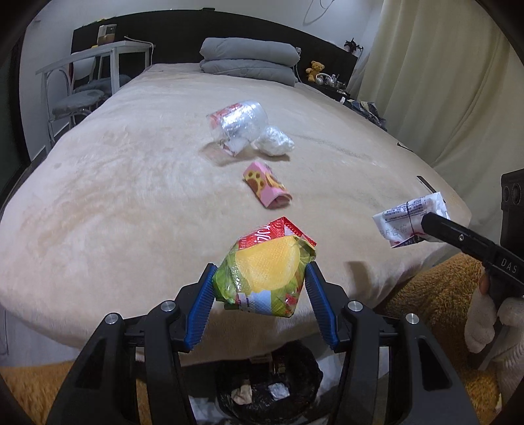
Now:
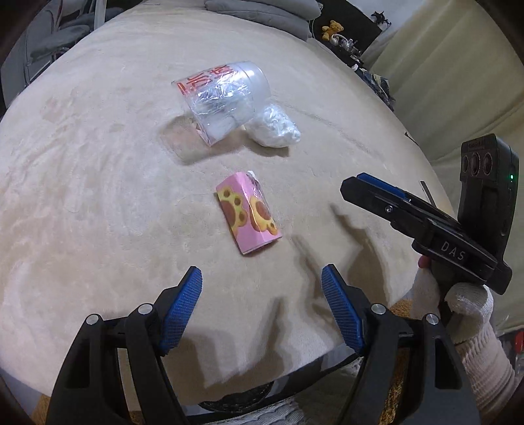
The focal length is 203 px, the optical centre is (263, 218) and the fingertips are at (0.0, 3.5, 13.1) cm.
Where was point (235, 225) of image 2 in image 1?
[258, 190]
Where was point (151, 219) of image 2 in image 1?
[202, 190]
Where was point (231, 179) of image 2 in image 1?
[252, 165]
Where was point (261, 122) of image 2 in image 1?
[265, 137]
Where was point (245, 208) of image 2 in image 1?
[263, 178]
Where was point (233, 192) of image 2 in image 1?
[254, 171]
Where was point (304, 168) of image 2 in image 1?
[303, 167]
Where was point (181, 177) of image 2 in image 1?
[219, 172]
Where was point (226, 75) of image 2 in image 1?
[239, 108]
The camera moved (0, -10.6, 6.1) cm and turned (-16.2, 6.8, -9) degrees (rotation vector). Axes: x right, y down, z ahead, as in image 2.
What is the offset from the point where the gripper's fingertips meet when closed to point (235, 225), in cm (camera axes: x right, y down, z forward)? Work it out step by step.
Match in image 1: (258, 190)
Lens distortion: small
With the camera's turn undone = (258, 190) rotated by (16.2, -6.8, 9) degrees = (242, 124)
Disparity in y = 124 - 225 = -101 px
Pixels from centre = 124 - 218 = -94 px
Depth = (focal length * move down - pixels from centre * move ahead) / disparity = (203 * (-10.6) - (-94) * 6.1) / (-101) = (-2151.8 - (-573.4)) / (-101) = -1578.4 / (-101) = 15.6 cm
Right of the camera = (x - centre x) * depth / focal length = (235 - 263) * 15.6 / 203 = -2.2 cm
Down from the camera = (y - centre y) * depth / focal length = (225 - 218) * 15.6 / 203 = 0.5 cm
Offset = (right, down, depth) - fingertips = (-2.2, 0.5, 15.6) - (0.0, 3.5, 13.1) = (-2.2, -3.0, 2.5) cm
Is that point where the fingertips would close? no
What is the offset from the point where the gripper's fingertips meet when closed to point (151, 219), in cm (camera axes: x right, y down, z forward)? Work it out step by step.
Match in image 1: (202, 190)
Lens distortion: large, but it mostly cancels out here
With the camera's turn undone = (202, 190) rotated by (16.2, -6.8, 9) degrees = (178, 112)
Disparity in y = 112 - 219 = -107 px
Pixels from centre = 112 - 218 = -106 px
Depth = (focal length * move down - pixels from centre * move ahead) / disparity = (203 * (-10.6) - (-106) * 6.1) / (-107) = (-2151.8 - (-646.6)) / (-107) = -1505.2 / (-107) = 14.1 cm
Right of the camera: about -8.8 cm
Down from the camera: about 0.1 cm
Offset = (right, down, depth) - fingertips = (-8.8, 0.1, 14.1) - (0.0, 3.5, 13.1) = (-8.8, -3.4, 1.0) cm
Is that point where the fingertips would close? no
